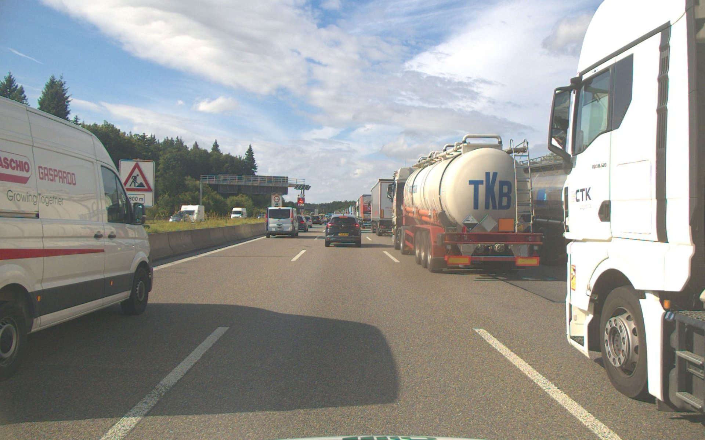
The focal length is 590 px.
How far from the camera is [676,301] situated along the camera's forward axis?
447 cm

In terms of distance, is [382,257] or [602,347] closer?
[602,347]

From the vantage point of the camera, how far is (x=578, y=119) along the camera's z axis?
622 cm

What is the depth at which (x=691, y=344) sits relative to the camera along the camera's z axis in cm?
431

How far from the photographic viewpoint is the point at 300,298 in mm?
10980

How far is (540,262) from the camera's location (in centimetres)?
1441

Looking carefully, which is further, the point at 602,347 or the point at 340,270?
the point at 340,270

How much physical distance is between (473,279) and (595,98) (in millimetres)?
8642

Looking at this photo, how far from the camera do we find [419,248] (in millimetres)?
19416

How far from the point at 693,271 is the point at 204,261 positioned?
16645mm

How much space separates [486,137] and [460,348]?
31.1 ft

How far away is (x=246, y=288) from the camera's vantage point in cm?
1255

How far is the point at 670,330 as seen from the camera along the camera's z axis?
449 cm

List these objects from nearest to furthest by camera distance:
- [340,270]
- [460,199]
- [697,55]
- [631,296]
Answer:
1. [697,55]
2. [631,296]
3. [460,199]
4. [340,270]

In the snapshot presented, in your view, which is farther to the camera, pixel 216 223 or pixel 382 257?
pixel 216 223

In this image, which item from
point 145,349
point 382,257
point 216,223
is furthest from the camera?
point 216,223

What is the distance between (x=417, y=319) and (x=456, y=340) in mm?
1538

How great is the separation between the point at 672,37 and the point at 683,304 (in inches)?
77.3

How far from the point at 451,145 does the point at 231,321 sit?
11.5 metres

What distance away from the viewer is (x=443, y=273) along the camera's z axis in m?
16.0

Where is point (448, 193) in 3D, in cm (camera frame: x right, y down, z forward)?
(223, -56, 1469)

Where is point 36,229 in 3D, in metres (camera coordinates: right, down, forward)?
(-3.15, 0.12, 5.80)

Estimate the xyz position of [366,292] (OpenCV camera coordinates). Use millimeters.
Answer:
(157, 1450, 11905)
